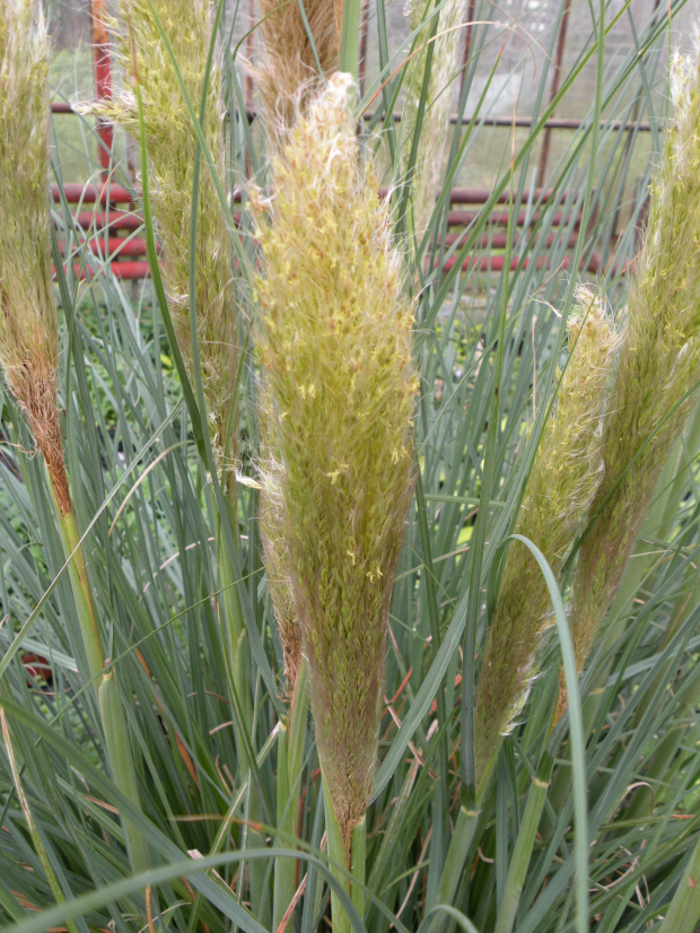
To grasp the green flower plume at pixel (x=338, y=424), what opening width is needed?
7.6 cm
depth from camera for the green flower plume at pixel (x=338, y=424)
46.8 cm
